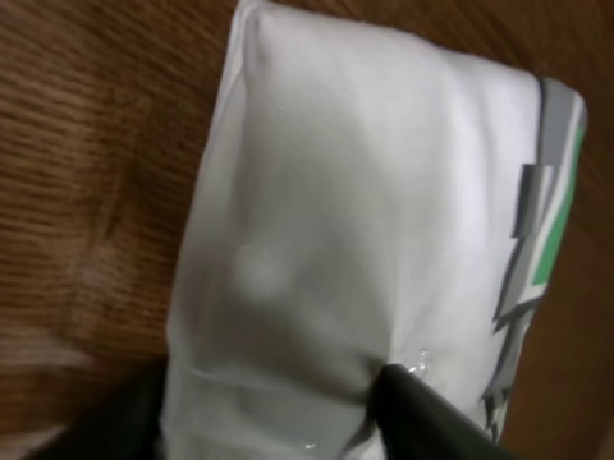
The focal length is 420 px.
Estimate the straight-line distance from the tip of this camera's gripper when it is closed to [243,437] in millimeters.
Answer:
15

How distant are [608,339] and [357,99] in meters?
0.345

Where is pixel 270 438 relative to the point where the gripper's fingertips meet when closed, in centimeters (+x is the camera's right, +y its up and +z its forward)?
(-0.2, -1.4, 0.1)

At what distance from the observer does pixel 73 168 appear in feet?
0.239

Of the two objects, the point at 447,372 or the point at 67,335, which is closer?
the point at 67,335

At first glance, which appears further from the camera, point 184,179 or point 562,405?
point 562,405

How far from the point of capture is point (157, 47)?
76 millimetres

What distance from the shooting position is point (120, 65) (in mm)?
73

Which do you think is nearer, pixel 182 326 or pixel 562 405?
pixel 182 326

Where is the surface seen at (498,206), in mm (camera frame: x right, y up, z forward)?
(59, 7, 133)

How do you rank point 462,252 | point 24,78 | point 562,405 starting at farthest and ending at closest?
point 562,405, point 462,252, point 24,78

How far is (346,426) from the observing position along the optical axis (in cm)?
9.8

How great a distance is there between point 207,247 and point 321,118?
37 mm

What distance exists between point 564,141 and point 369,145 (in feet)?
0.324

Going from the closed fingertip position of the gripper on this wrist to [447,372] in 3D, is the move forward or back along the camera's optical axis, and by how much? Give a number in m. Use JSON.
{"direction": "forward", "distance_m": 0.040}

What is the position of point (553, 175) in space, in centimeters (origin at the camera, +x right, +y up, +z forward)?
(8.7, 1.9, 15.2)

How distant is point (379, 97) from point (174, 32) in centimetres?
4.6

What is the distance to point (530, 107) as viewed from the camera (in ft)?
0.444

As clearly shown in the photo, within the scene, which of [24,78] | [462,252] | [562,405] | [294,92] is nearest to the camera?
[24,78]

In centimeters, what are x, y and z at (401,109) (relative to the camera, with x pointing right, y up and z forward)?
(2.2, 2.9, 10.0)

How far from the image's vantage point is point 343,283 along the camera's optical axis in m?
0.100

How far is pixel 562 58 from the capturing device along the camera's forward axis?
0.568 feet

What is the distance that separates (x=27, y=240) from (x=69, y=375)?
0.099 ft

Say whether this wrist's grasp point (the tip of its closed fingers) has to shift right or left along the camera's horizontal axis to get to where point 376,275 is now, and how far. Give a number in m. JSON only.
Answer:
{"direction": "right", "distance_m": 0.024}

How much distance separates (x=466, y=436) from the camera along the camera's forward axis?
0.205 feet

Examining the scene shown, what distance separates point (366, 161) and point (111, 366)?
73 millimetres

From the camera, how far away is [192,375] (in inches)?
3.55
